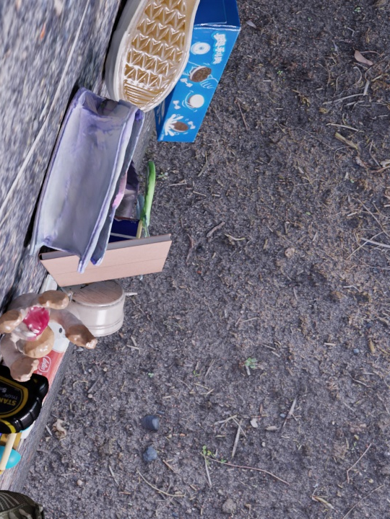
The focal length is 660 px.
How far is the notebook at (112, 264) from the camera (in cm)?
79.9
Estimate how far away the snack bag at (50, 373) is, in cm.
101.2
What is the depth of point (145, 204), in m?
0.942
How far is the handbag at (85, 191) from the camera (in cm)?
62.1
